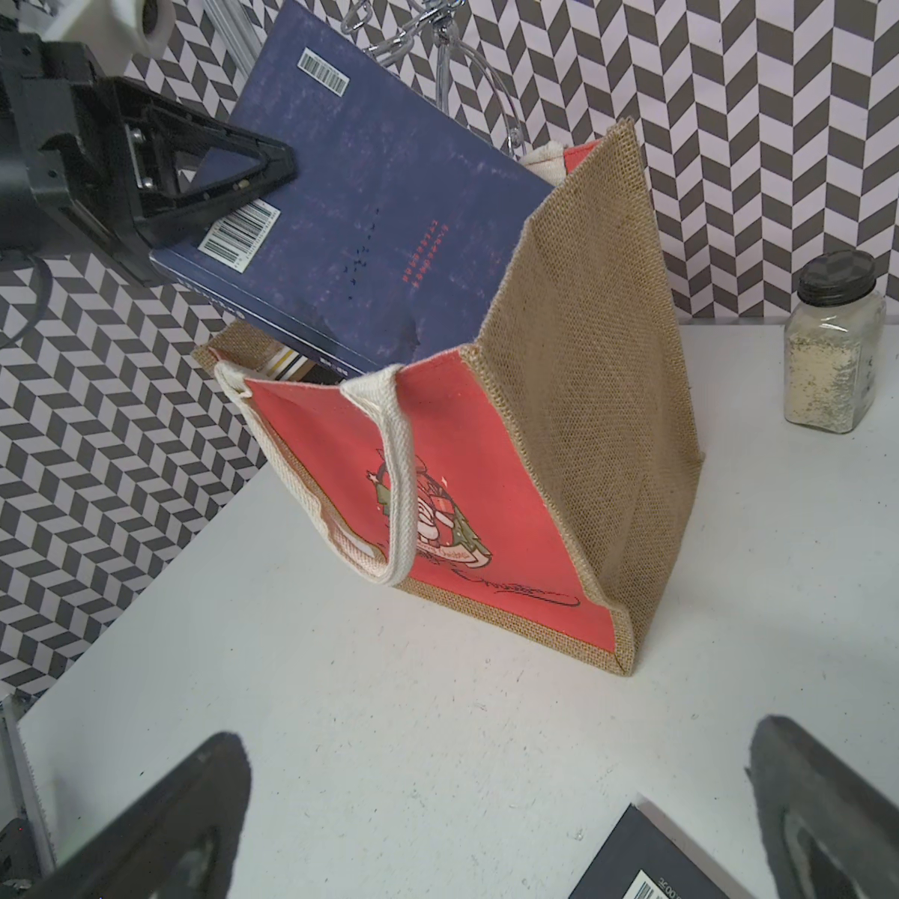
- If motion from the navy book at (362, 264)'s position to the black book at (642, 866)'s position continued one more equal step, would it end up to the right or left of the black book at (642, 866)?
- right
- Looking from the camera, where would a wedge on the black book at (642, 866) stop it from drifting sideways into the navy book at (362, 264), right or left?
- left
